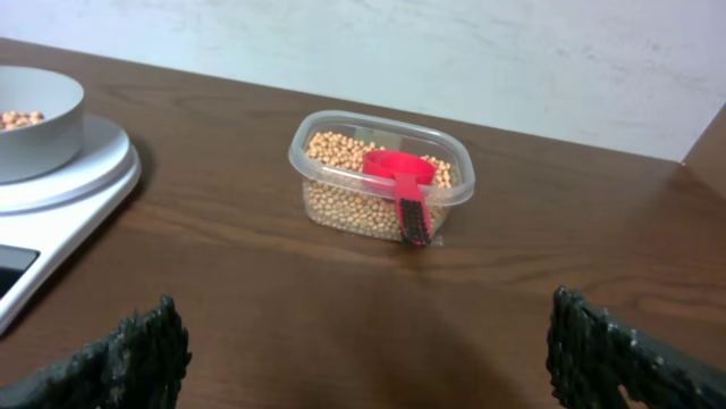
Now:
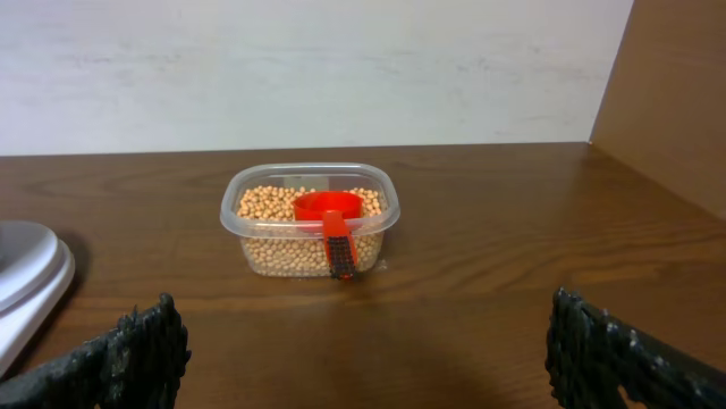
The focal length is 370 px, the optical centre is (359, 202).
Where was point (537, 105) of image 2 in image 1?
[634, 110]
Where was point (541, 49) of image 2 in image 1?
[661, 47]
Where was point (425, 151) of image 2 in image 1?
[499, 135]
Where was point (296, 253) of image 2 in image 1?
[357, 208]
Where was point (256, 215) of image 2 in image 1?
[324, 160]
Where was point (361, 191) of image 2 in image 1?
[432, 160]
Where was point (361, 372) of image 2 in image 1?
[402, 342]
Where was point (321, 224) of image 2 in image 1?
[392, 183]
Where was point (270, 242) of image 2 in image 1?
[334, 190]
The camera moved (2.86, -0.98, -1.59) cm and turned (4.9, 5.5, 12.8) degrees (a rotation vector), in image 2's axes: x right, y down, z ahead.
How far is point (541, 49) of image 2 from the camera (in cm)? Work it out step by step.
Same point in image 1: (661, 47)
Lens distortion: small
Corrected for the turn = (661, 47) rotated by (-4.9, -5.5, -12.8) degrees = (564, 39)
Shift in x = 564 - 541 = 23 px
Pixels from centre = 564 - 359 = 205 px
Depth = (focal length * move right - pixels from centre * move ahead) / shift = (370 * 2.86 - 205 * (-1.59)) / 23 = (1058.2 - (-325.95)) / 23 = 1384.15 / 23 = 60.2 cm
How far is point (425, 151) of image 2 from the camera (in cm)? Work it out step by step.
Same point in image 1: (499, 135)
Lens distortion: small
Corrected for the turn = (499, 135) rotated by (-4.9, -5.5, -12.8) degrees = (444, 144)
Shift in x = 444 - 425 = 19 px
Pixels from centre = 444 - 359 = 85 px
Depth = (focal length * move right - pixels from centre * move ahead) / shift = (370 * 2.86 - 85 * (-1.59)) / 19 = (1058.2 - (-135.15)) / 19 = 1193.35 / 19 = 62.8 cm
